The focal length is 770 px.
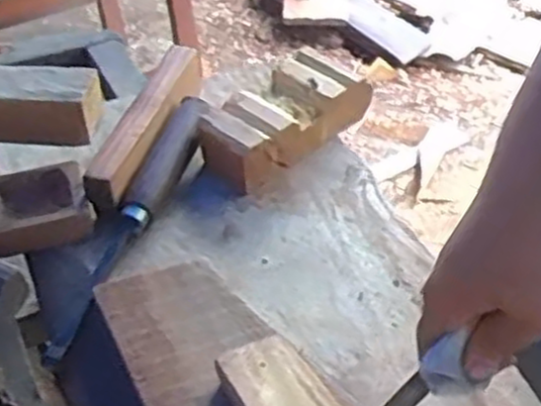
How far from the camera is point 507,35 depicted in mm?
2045

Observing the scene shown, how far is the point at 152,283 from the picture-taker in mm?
541

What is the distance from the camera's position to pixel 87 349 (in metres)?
0.52

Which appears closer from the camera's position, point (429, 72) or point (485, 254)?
point (485, 254)

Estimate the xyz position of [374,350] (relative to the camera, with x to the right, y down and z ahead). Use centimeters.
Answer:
(6.9, 9.8, 51.6)

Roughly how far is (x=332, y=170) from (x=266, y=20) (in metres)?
1.54

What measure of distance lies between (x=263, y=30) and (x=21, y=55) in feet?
4.39

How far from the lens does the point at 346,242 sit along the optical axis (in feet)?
1.94

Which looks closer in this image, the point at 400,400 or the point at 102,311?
the point at 400,400

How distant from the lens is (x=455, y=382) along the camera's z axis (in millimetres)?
372

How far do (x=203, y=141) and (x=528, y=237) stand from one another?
0.35m

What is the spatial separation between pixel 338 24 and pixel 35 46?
128.8 centimetres

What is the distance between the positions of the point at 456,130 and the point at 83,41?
112.1cm

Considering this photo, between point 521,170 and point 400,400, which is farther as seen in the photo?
point 400,400

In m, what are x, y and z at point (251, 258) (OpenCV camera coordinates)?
(-0.014, 0.042, 0.578)

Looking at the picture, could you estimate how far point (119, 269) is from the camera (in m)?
0.57

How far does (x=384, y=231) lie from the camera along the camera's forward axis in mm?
591

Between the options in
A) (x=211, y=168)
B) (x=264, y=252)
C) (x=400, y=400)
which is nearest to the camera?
(x=400, y=400)

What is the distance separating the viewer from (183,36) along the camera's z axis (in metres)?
1.59

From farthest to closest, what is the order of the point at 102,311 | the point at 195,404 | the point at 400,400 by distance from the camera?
the point at 102,311, the point at 195,404, the point at 400,400

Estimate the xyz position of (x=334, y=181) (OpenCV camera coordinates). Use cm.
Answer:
(5.3, -1.8, 63.6)

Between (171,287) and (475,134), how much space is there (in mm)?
1342

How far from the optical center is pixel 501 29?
2066 millimetres
